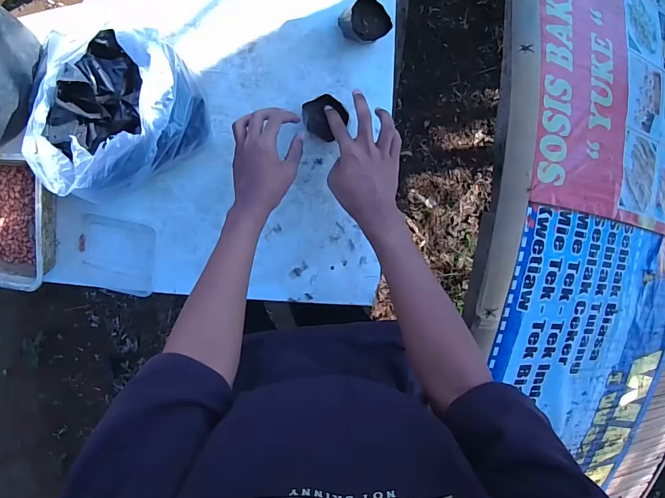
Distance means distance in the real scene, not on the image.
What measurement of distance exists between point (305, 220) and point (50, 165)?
1.202ft

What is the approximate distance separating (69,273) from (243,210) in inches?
13.92

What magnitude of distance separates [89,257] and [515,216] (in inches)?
26.73

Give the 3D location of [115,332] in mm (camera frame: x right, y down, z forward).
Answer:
(-762, 295, 1307)

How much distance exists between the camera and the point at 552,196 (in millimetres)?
588

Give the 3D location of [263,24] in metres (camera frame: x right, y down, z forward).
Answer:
(-0.097, -0.334, 0.548)

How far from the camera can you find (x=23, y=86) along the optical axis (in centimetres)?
46.7

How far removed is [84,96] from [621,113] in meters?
0.832

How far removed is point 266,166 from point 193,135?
13.3 centimetres

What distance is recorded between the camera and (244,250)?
0.445 meters

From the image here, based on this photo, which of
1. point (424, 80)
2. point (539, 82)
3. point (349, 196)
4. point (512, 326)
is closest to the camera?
point (349, 196)

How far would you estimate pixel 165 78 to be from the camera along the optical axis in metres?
0.391

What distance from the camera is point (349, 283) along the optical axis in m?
0.644

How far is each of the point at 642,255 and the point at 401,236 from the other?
1.823ft

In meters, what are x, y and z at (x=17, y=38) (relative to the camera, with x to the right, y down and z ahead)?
(-0.453, -0.316, 0.420)

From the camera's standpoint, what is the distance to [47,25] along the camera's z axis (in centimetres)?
56.8

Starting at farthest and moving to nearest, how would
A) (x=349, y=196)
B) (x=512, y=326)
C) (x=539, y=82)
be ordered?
(x=512, y=326) → (x=539, y=82) → (x=349, y=196)

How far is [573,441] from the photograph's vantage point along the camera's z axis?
2.296 ft

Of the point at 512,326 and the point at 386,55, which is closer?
the point at 386,55

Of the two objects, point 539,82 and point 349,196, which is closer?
point 349,196

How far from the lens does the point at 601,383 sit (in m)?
0.686

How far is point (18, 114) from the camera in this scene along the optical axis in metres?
0.490
